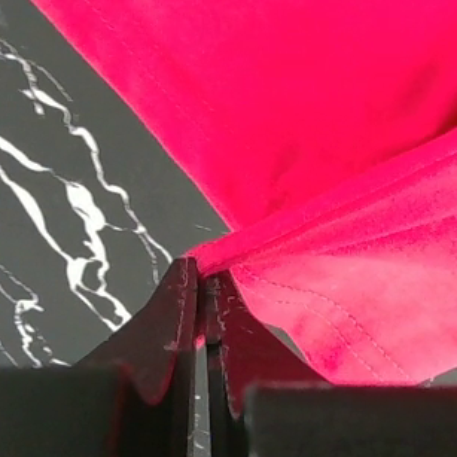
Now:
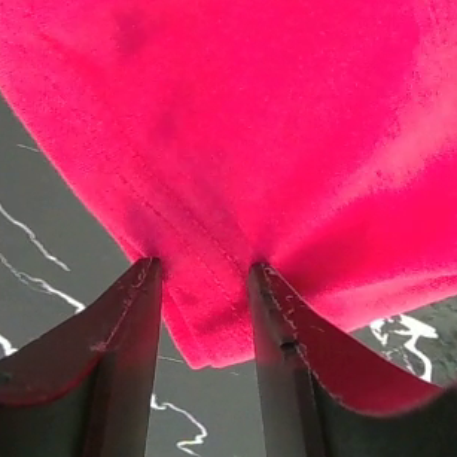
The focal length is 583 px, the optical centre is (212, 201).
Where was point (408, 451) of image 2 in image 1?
on the gripper
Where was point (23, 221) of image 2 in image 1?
hidden
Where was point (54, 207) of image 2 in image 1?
hidden
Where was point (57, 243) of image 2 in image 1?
hidden
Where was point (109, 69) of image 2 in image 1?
[271, 172]
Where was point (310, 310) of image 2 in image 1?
on the gripper
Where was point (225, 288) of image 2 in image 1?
[359, 335]
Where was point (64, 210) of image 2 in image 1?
hidden
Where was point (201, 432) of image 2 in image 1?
out of view
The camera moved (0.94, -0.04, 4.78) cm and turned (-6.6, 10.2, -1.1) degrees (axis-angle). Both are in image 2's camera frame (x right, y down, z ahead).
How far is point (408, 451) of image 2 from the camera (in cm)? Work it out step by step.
Match in image 1: it moves with the camera, so can't triangulate
Estimated depth ~ 4.5 cm
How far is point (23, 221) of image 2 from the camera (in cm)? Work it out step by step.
Match in image 1: hidden, so can't triangulate
Estimated depth ~ 16.8 cm
